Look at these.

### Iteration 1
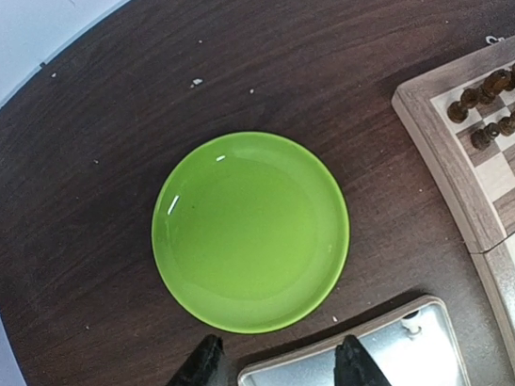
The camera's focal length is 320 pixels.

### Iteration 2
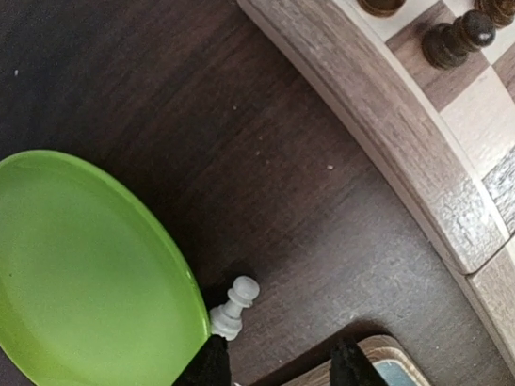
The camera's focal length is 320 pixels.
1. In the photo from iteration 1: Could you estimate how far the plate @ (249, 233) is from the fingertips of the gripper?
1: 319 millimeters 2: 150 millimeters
2
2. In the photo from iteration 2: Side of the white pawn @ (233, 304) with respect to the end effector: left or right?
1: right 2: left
2
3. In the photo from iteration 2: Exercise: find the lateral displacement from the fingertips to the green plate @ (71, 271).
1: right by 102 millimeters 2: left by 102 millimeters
2
